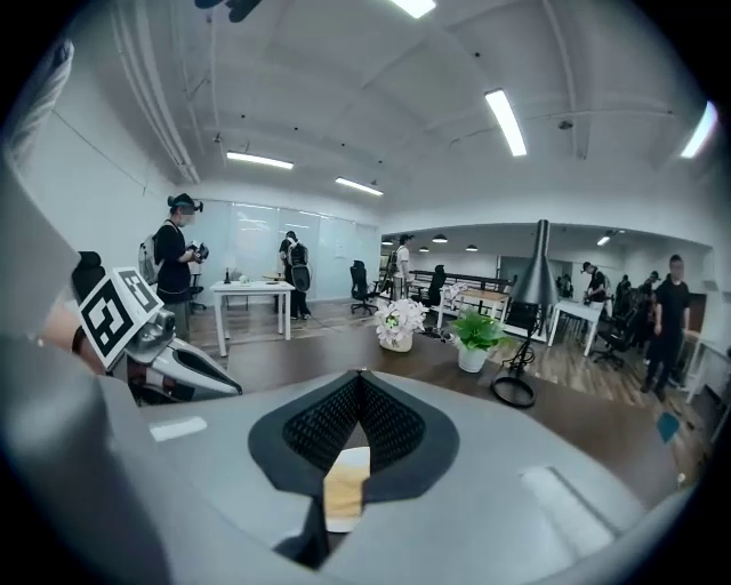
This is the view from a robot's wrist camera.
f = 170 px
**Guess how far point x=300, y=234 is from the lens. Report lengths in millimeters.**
4137

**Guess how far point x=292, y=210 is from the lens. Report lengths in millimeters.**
3959

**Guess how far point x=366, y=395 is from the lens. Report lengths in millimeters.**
97

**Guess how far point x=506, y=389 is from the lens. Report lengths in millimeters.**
360

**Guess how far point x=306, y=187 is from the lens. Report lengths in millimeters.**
4021

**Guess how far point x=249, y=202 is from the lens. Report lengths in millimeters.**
3339

